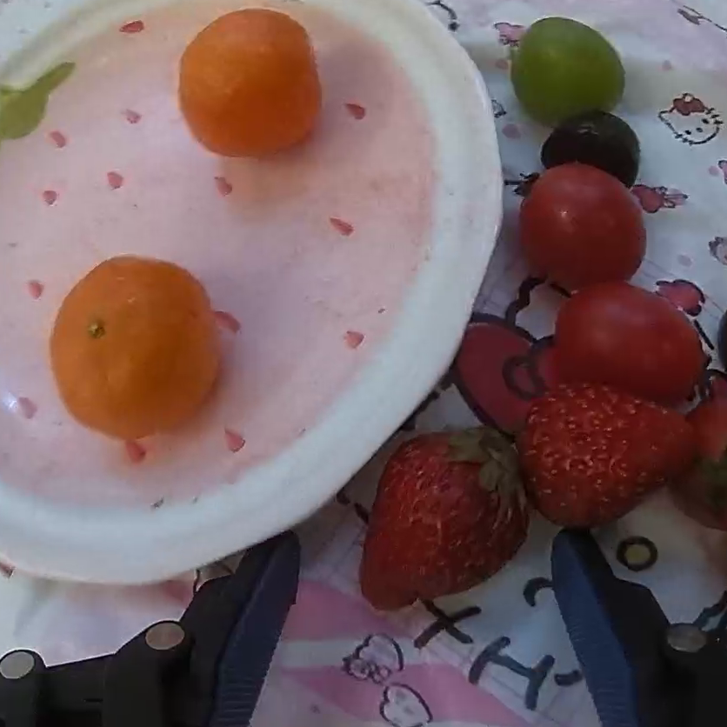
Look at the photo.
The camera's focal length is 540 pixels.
### From the camera's viewpoint, on which side of the green fruit at <567, 70> is the strawberry at <446, 522> located: left or right?
left

### Of the two ends of the x-interval covering the green fruit at <567, 70> and the strawberry at <446, 522>, which, right or left, is set by the green fruit at <567, 70>?
right

